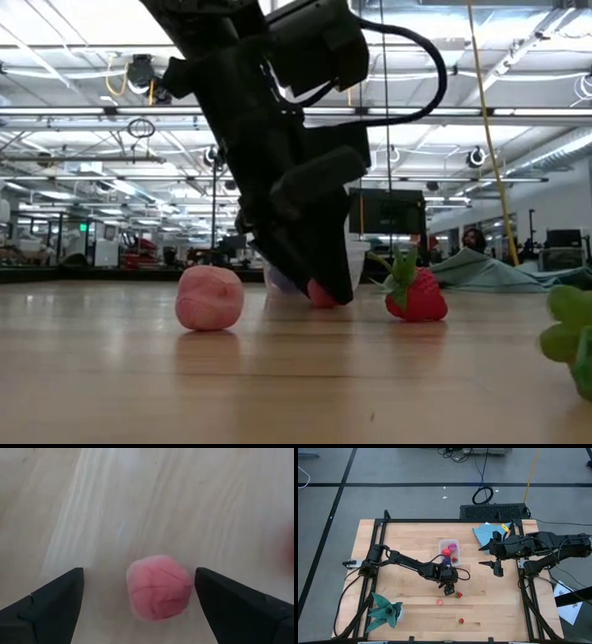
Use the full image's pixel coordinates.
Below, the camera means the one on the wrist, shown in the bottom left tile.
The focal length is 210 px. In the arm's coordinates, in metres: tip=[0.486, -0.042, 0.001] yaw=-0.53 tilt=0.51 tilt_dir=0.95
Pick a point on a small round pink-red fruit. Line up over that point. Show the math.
Small round pink-red fruit: at (159, 588)
Where the gripper would land: (141, 579)
Error right in the image: about 0.007 m
Error up in the image: about -0.004 m
Image right, in the arm's axes = (cos(yaw), sin(yaw)) = (cos(-0.53), sin(-0.53)) = (0.863, -0.506)
Image up, in the arm's axes = (-sin(yaw), cos(yaw)) = (0.506, 0.863)
Move = error right * image right + error up * image up = 0.007 * (0.863, -0.506) + (-0.004) * (0.506, 0.863) = (0.004, -0.007) m
Goal = tip + move = (0.486, -0.042) + (0.004, -0.007) = (0.490, -0.049) m
Distance to move = sqrt(0.004^2 + (-0.007)^2) = 0.008 m
Already lined up (within 0.02 m)? 0.008 < 0.02, so yes
